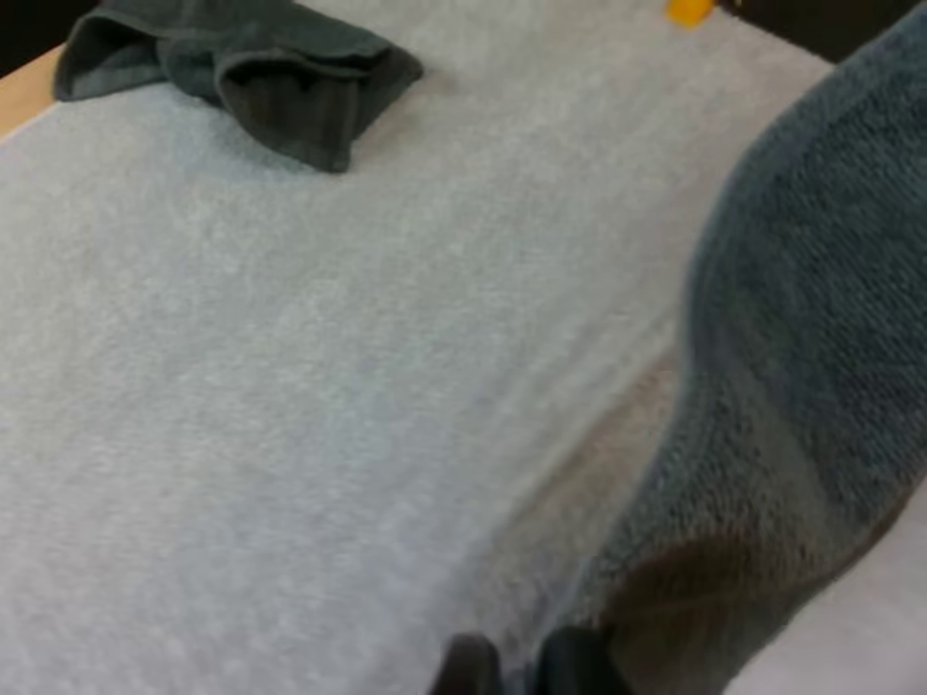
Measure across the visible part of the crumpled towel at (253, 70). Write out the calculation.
Physical size: about 19.0 cm
Edges: (76, 24), (387, 106)
Apparent size = sqrt((387 - 76)^2 + (106 - 24)^2) = 322 px
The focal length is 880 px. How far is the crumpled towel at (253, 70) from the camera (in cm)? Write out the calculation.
Depth = focal length * physical size / apparent size = 880 * 19.0 / 322 = 51.9 cm
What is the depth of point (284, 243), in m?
0.486
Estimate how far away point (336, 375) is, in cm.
44.7
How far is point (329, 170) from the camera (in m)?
0.517
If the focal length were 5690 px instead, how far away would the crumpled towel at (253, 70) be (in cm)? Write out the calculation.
Depth = focal length * physical size / apparent size = 5690 * 19.0 / 322 = 335.7 cm
